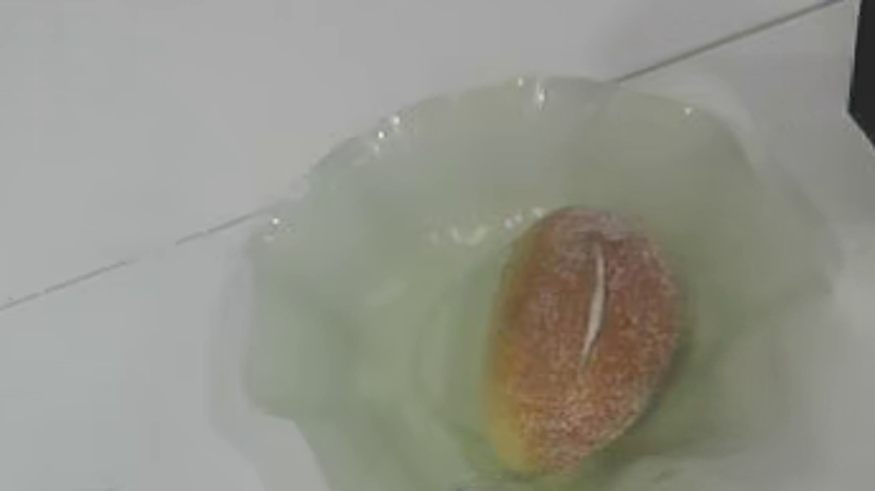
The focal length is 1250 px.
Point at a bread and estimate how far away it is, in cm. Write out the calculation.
Pixel: (588, 306)
Edges: (573, 463), (594, 209)
Apparent span = √((594 - 573)² + (463 - 209)²) = 255 px
Actual span ≈ 9.9 cm
Depth = focal length · actual span / apparent span = 1250 · 9.9 / 255 = 48.5 cm
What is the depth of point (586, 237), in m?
0.47
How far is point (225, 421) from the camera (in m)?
0.55
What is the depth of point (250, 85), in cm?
67.7
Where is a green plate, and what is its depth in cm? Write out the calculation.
Pixel: (377, 263)
Edges: (253, 287), (804, 317)
Apparent span = √((804 - 253)² + (317 - 287)²) = 552 px
Actual span ≈ 22.2 cm
Depth = focal length · actual span / apparent span = 1250 · 22.2 / 552 = 50.3 cm
